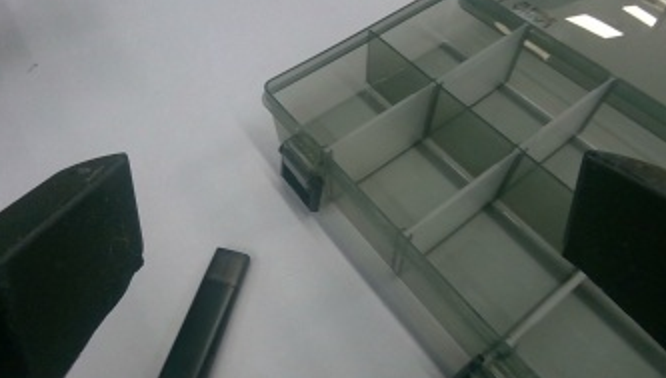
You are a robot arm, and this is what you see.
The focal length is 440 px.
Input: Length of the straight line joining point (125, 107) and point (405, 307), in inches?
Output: 7.6 inches
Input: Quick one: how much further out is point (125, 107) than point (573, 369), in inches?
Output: 3.1 inches
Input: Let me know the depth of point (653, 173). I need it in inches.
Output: 3.0 inches
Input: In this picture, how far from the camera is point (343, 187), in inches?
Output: 7.0 inches
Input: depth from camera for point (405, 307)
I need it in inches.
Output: 7.4 inches
